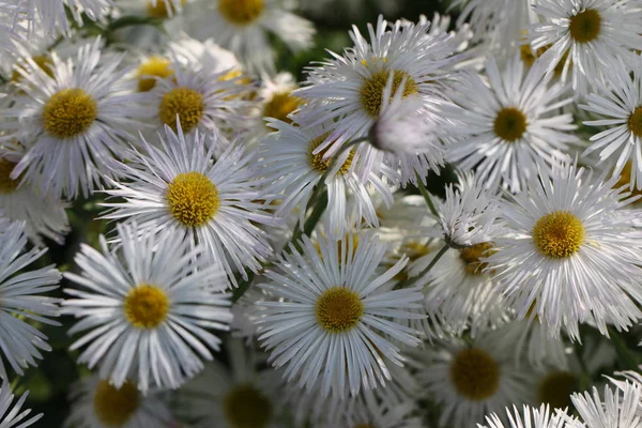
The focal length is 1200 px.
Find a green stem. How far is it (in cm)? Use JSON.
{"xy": [426, 196], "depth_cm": 27.5}
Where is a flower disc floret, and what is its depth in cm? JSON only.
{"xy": [70, 112], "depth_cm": 29.1}
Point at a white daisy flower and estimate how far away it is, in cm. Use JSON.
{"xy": [198, 197], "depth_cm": 26.6}
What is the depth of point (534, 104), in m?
0.285
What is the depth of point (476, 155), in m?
0.277
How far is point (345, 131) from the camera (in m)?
0.263
